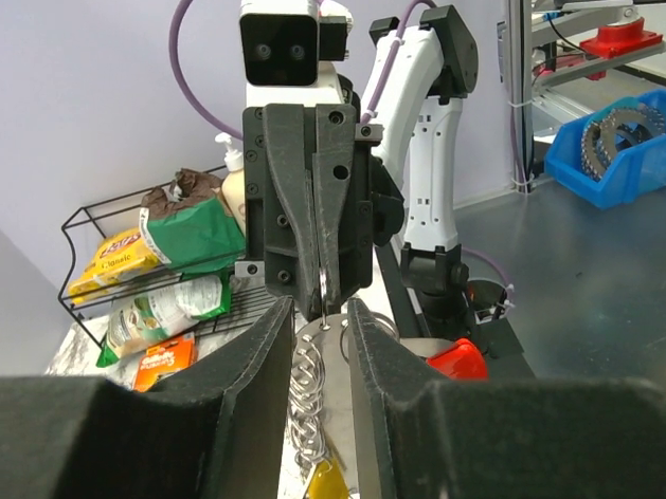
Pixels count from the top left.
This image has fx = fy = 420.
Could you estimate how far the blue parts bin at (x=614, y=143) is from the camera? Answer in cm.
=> 74.5 centimetres
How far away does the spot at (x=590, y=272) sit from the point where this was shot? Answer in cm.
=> 64.3 centimetres
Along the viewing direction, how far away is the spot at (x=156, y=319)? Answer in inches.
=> 29.2 inches
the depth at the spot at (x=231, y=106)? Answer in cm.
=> 74.4 centimetres
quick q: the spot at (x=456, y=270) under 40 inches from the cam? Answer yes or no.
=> yes
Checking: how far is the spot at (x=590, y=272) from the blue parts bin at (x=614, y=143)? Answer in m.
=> 0.274 metres
